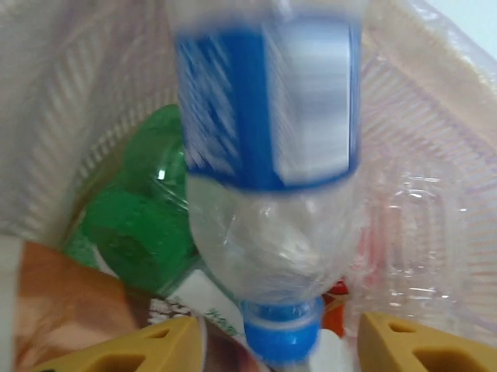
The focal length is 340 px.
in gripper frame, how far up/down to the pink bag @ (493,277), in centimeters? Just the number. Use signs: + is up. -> -4.3
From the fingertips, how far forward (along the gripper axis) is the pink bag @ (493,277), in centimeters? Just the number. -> 7.8
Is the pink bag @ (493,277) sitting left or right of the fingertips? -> right
